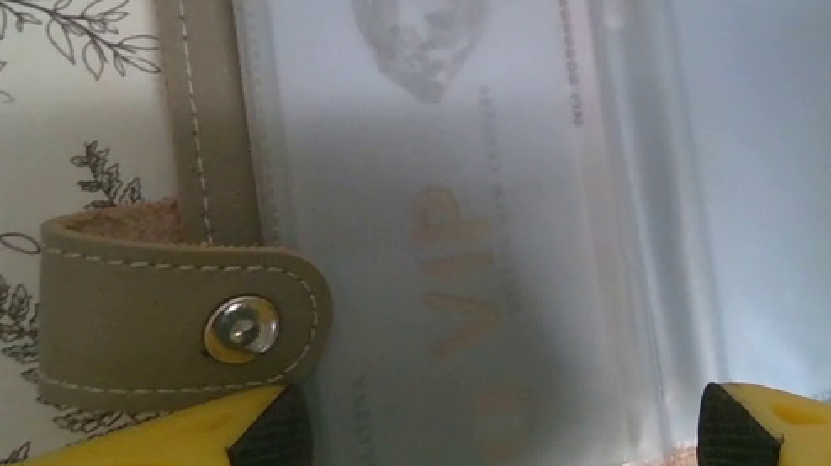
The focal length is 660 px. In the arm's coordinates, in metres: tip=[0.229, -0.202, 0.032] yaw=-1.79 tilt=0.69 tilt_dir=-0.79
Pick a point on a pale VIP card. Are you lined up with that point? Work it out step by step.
Pale VIP card: at (421, 90)
Spot straight below the gripper: (474, 399)
Offset right in the picture ≈ -0.007 m
Offset up in the picture ≈ 0.051 m
Picture right, in the arm's axes = (cos(yaw), sin(yaw)) = (cos(-1.79), sin(-1.79)) = (-0.217, -0.976)
Picture up, in the arm's axes = (-sin(yaw), cos(yaw)) = (0.976, -0.217)
Move = offset right × picture right + offset up × picture up = -0.007 × (-0.217, -0.976) + 0.051 × (0.976, -0.217) = (0.051, -0.004) m
Target = tip + move = (0.229, -0.202) + (0.051, -0.004) = (0.280, -0.206) m
Length of the move = √(0.051² + (-0.004)²) = 0.051 m
Lined up (within 0.02 m)? 0.051 ≥ 0.02, so no
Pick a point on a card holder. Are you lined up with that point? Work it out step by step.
Card holder: at (532, 148)
Spot straight below the gripper: (474, 399)
Offset right in the picture ≈ 0.012 m
Offset up in the picture ≈ 0.041 m
Picture right, in the arm's axes = (cos(yaw), sin(yaw)) = (cos(-1.79), sin(-1.79)) = (-0.217, -0.976)
Picture up, in the arm's axes = (-sin(yaw), cos(yaw)) = (0.976, -0.217)
Move = offset right × picture right + offset up × picture up = 0.012 × (-0.217, -0.976) + 0.041 × (0.976, -0.217) = (0.037, -0.021) m
Target = tip + move = (0.229, -0.202) + (0.037, -0.021) = (0.266, -0.223) m
Length of the move = √(0.037² + (-0.021)²) = 0.043 m
Lined up (within 0.02 m)? 0.043 ≥ 0.02, so no
